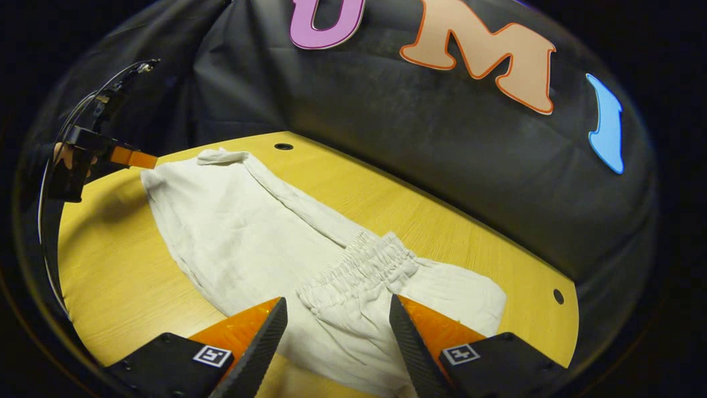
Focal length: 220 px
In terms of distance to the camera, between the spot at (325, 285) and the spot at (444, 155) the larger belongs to the spot at (444, 155).
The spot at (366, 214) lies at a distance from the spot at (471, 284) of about 9.1 inches.
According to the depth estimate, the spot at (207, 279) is 7.2 inches from the camera.
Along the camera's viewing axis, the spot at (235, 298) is 6.9 inches out.
